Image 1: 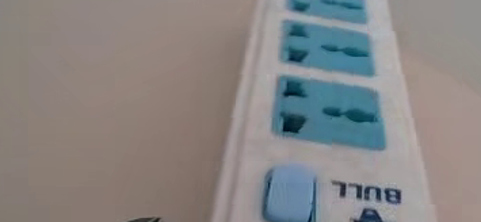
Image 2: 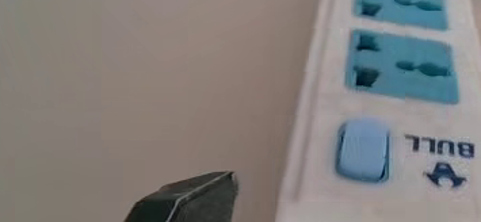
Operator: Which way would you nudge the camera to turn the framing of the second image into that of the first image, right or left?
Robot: right
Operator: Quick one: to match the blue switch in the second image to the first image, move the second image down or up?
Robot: down
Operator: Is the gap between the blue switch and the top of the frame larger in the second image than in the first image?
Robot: no
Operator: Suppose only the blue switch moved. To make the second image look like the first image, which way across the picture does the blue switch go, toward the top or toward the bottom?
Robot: toward the bottom
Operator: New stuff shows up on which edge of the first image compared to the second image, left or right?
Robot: right
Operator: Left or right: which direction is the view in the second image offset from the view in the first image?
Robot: left
